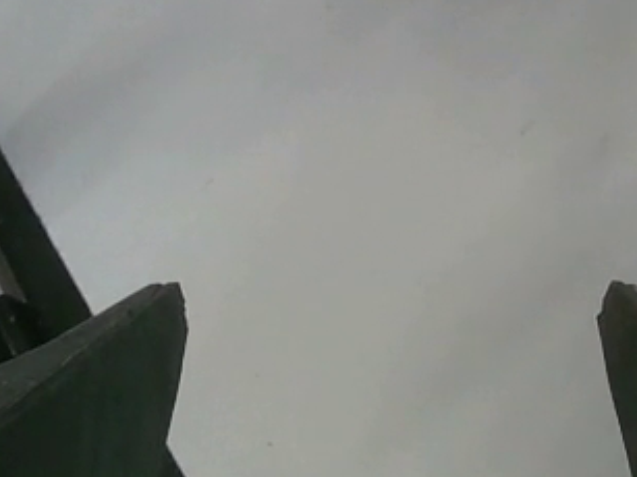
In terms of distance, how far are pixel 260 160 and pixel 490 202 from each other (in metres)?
0.14

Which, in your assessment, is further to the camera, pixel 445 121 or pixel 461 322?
pixel 445 121

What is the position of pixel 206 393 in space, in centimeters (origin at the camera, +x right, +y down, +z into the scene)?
(-5.4, 7.6, 41.1)

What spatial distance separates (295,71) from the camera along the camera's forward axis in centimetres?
46.7

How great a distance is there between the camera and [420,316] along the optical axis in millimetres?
375

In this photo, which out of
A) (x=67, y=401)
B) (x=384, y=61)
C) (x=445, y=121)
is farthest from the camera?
(x=384, y=61)

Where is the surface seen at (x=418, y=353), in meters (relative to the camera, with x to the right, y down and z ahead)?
(0.046, 0.052, 0.369)

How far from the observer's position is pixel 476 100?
40.6cm

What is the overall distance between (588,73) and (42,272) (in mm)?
332

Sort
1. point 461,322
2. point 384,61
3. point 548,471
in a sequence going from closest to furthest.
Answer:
1. point 548,471
2. point 461,322
3. point 384,61

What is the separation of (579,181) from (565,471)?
0.13 meters

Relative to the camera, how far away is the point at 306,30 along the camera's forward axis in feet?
1.56

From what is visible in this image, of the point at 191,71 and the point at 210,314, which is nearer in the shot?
the point at 210,314

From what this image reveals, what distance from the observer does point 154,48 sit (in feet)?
1.73

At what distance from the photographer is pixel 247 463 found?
386 millimetres

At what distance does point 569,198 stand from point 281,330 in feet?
0.50

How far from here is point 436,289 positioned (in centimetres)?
37.7

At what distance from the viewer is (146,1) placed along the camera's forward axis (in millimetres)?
548

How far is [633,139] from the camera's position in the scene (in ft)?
1.18

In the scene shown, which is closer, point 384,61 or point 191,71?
point 384,61

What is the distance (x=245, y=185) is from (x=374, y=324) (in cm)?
11.7

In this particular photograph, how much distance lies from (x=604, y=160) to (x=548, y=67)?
6.1cm

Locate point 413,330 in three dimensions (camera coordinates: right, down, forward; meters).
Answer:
(0.045, 0.042, 0.374)
